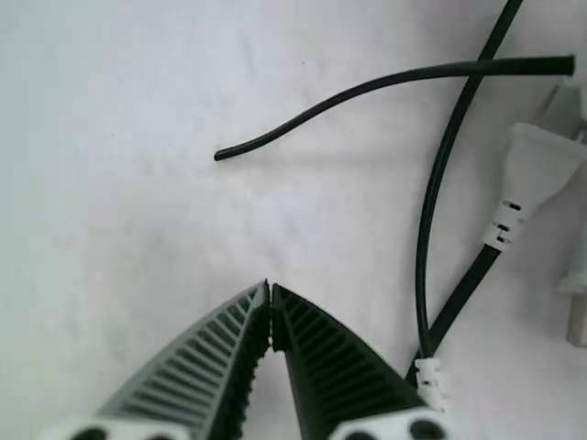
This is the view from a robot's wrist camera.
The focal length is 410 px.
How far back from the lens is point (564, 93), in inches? about 5.3 inches
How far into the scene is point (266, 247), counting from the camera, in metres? about 0.173 metres
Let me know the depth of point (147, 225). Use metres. about 0.199 metres
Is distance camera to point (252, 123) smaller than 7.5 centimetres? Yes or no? no
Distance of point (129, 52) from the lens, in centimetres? about 21.6 centimetres
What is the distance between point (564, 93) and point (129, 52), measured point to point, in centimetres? about 19.7 centimetres
